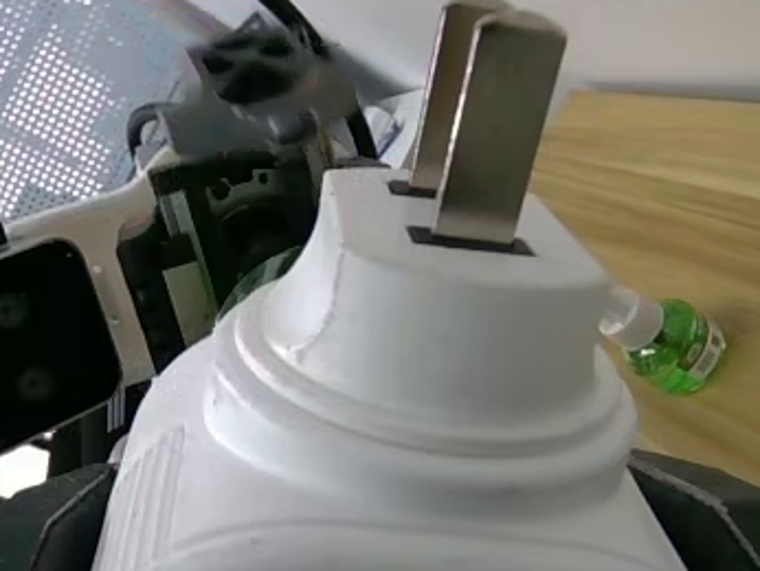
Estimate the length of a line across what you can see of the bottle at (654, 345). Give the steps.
Physical span ≈ 4.5 cm
Edge pixels: (637, 375), (681, 301)
Span in the image = √((681 - 637)² + (375 - 301)²) = 86 px
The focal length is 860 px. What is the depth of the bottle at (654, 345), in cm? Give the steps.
Depth = focal length × physical span / span in the image = 860 × 4.5 / 86 = 45.0 cm
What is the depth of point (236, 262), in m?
0.19
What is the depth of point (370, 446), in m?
0.07
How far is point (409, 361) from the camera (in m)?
0.07
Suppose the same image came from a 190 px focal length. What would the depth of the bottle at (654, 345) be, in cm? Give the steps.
Depth = focal length × physical span / span in the image = 190 × 4.5 / 86 = 9.9 cm
